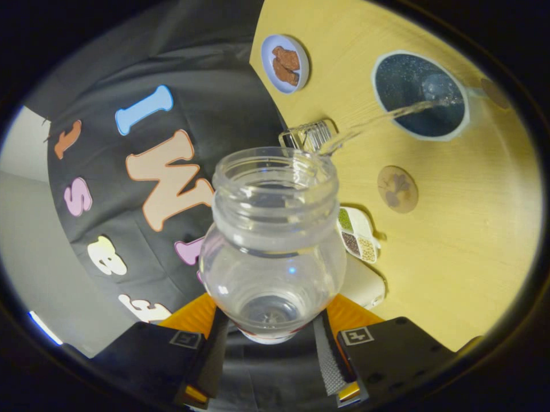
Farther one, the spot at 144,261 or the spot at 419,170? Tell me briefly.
The spot at 144,261 is the farther one.
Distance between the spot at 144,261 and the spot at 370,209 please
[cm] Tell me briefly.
Somewhere around 88.9 centimeters.
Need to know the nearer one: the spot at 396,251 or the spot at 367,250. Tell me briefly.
The spot at 396,251 is in front.
